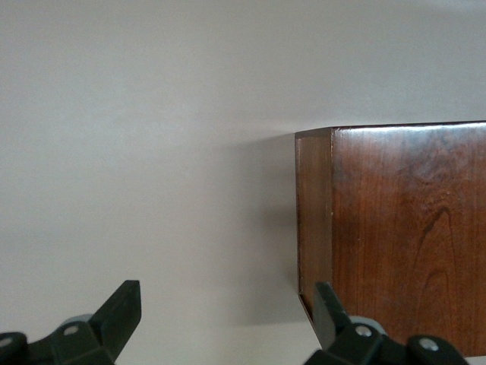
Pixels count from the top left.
**Question:** From the wrist cam's point of view, where is the block @ <392, 195> relative to the gripper's aim, horizontally and vertically in millimeters? Digits only. Use signs: + is left and up.
**Answer:** (-207, 29)

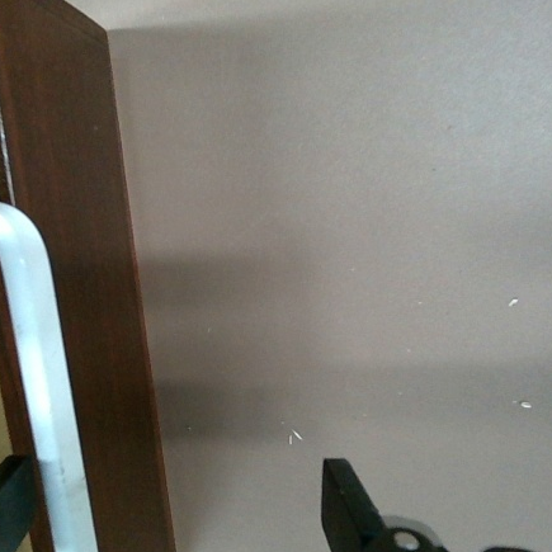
**Question:** From the wrist cam's point of view, where is the handle @ <10, 231> relative to the gripper's aim, horizontally and vertically in millimeters? Digits only. Count left and up as positive.
**Answer:** (42, 82)

